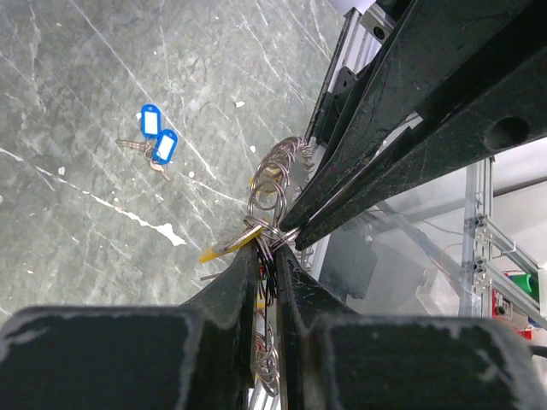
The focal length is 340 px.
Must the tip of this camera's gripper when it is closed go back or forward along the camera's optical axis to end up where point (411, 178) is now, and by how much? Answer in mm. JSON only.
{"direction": "back", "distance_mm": 51}

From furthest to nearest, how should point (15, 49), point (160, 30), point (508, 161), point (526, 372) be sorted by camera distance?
point (508, 161) > point (160, 30) > point (15, 49) > point (526, 372)

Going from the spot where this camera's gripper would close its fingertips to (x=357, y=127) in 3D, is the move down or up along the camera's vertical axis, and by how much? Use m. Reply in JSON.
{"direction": "up", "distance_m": 0.042}

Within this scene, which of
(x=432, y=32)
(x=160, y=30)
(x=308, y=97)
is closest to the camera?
(x=432, y=32)

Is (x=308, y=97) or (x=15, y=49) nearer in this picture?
(x=15, y=49)

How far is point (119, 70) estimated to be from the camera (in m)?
0.409

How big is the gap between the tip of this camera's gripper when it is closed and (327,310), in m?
0.072

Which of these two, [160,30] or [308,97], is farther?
[308,97]

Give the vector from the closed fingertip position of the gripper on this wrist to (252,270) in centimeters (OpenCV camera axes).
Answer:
(-0.8, 0.2, -3.9)

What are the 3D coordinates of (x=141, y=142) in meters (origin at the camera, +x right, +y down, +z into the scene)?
(-0.158, -0.078, 0.402)

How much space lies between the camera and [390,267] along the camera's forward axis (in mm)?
618

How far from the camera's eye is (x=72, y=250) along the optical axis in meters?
0.335

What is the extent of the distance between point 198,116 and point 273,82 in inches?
6.36

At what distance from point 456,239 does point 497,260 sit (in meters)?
0.164

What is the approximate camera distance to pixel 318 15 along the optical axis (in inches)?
26.08

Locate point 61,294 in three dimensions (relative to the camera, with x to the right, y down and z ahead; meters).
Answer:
(-0.205, 0.085, 0.321)

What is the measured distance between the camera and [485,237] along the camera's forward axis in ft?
2.634

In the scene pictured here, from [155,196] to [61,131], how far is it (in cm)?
11.8

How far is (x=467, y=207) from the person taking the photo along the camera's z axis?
33.10 inches

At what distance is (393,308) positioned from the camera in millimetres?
593

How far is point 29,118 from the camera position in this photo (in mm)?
343

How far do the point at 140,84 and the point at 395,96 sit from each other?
0.405 metres

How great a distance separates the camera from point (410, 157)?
0.095m

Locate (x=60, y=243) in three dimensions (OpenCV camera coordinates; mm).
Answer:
(-212, 37, 331)

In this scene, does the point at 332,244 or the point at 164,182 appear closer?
the point at 164,182

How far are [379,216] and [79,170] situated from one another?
0.500 m

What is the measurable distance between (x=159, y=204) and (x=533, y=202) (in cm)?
141.6
